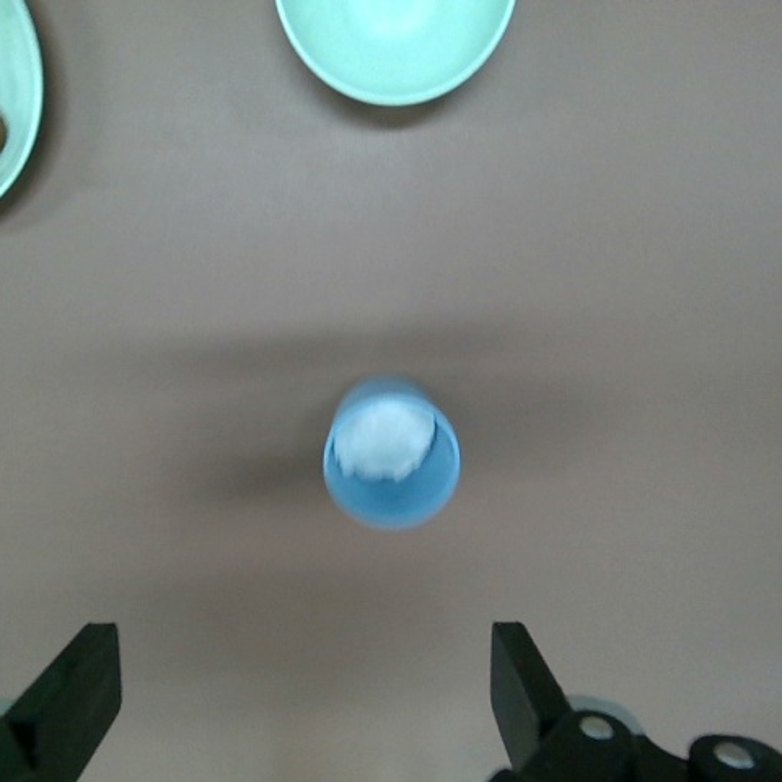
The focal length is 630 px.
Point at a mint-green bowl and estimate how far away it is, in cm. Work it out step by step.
Position in the image: (395, 41)
Edge pixels: (297, 53), (492, 53)
Size in the image = 492 - 297 = 195 px
Real size: about 10.8 cm
Depth = focal length * real size / size in the image = 630 * 10.8 / 195 = 34.9 cm
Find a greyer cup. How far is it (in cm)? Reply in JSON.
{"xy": [391, 453], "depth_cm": 44.6}
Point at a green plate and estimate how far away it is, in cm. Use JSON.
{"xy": [8, 147], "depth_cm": 39.9}
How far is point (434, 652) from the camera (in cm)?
52.0
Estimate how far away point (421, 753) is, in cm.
54.8
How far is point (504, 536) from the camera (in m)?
0.493
